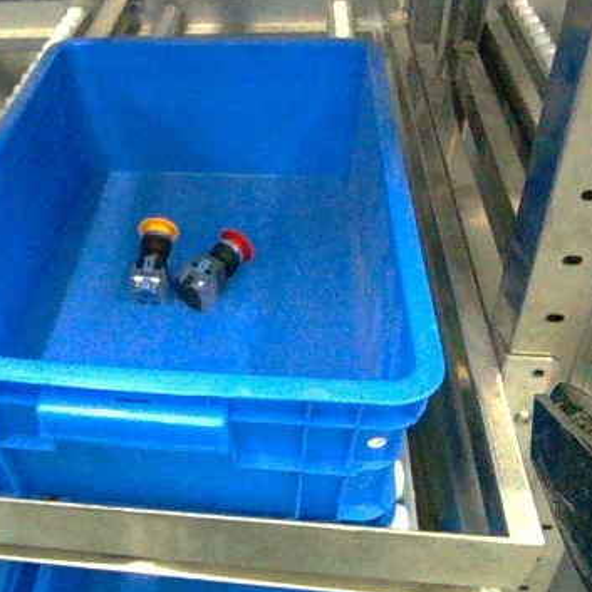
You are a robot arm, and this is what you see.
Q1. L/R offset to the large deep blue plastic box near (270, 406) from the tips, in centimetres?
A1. 2.7 cm to the right.

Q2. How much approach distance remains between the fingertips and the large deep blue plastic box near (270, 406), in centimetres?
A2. Around 18.3 cm.

